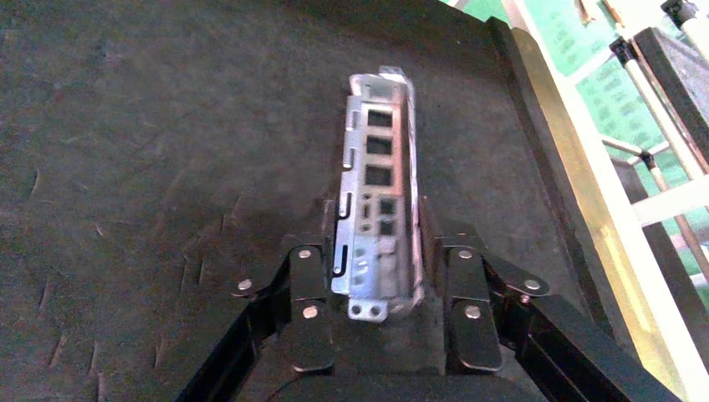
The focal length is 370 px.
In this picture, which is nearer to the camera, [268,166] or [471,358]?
[471,358]

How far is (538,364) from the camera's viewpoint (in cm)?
9.8

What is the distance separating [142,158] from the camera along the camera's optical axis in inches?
5.55

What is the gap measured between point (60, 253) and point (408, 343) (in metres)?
0.143

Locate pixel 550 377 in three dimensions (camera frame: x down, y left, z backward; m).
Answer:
(0.045, -0.051, -0.094)

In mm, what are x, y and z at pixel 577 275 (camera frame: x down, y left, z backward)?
(50, -158, -258)

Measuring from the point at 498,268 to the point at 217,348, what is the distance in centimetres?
8.4

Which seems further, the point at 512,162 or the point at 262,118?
the point at 512,162

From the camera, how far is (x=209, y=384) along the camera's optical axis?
8.2cm

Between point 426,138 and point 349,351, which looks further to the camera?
point 426,138

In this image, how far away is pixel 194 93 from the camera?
0.161m

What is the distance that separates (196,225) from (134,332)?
0.139 ft

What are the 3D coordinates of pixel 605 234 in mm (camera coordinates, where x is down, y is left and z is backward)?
(24, -202, -291)

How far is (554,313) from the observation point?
0.310 feet

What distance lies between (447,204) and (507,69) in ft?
0.581

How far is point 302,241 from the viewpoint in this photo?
0.423ft

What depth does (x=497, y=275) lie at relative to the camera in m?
0.111

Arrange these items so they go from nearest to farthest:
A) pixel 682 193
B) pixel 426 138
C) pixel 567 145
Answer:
pixel 426 138 → pixel 567 145 → pixel 682 193

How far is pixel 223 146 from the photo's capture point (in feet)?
0.522

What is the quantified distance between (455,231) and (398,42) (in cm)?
17.1

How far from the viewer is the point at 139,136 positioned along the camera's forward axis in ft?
0.469

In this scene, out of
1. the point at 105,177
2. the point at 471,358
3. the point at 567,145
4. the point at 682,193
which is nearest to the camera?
the point at 471,358

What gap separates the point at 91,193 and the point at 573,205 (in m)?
0.305
